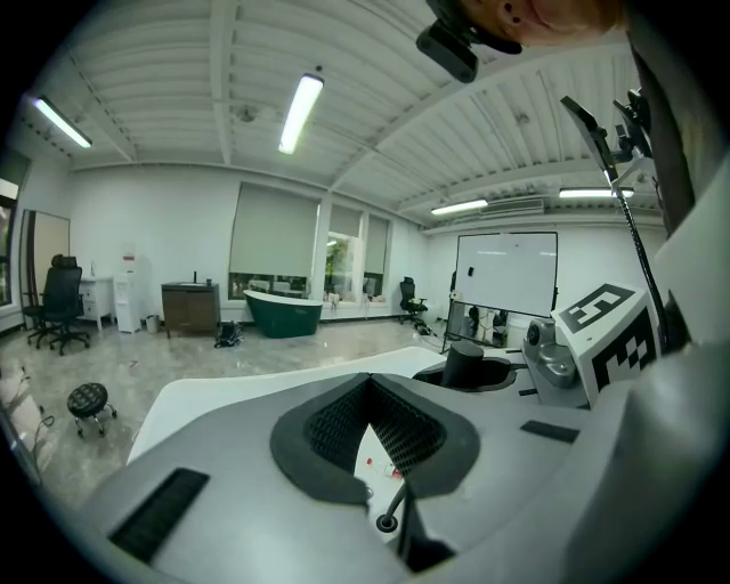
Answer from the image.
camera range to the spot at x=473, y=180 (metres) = 2.37
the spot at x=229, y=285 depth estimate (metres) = 2.56
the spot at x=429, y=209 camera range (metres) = 3.92
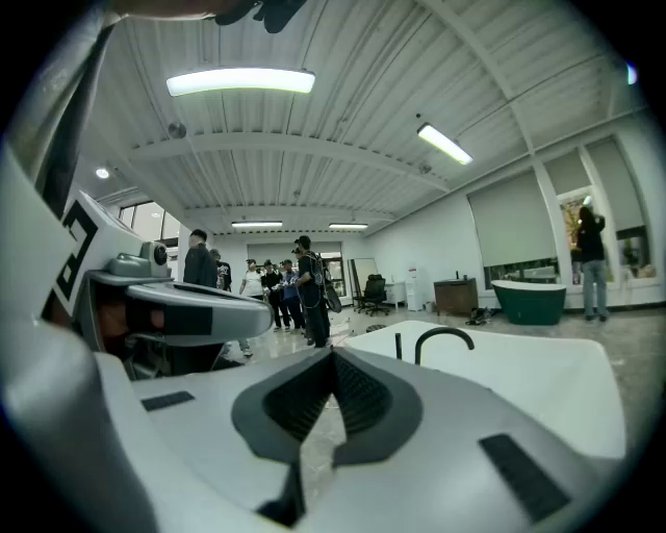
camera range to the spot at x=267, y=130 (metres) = 1.45
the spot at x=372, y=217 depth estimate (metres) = 4.20
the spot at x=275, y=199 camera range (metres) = 3.10
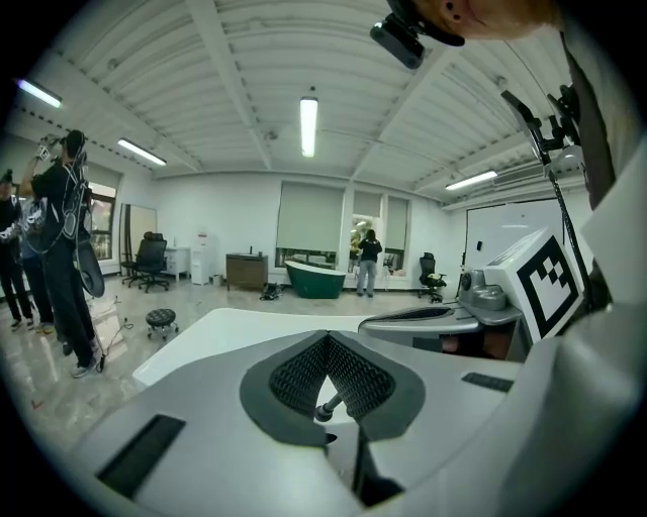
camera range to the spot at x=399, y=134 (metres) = 1.88
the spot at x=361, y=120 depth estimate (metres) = 1.73
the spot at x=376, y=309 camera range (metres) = 2.60
